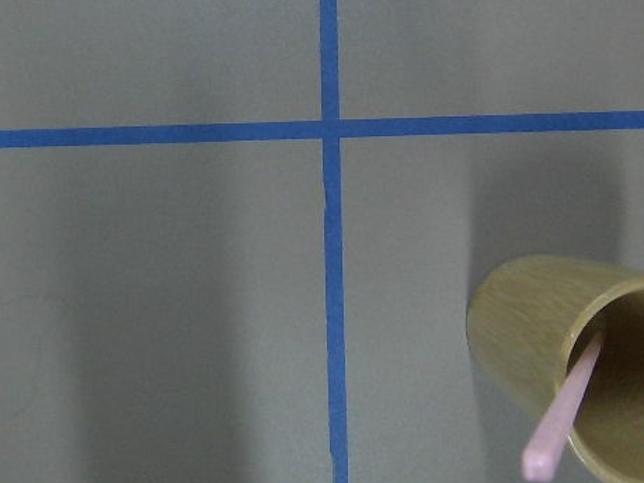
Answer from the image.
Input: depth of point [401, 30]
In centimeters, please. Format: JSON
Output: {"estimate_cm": 35.8}
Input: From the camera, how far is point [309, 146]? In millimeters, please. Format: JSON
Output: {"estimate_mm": 360}
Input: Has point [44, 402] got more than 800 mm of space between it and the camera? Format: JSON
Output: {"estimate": false}
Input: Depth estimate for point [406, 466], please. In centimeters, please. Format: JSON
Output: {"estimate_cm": 36.7}
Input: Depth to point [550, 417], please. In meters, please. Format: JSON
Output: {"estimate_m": 0.186}
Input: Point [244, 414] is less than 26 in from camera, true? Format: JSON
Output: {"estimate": true}
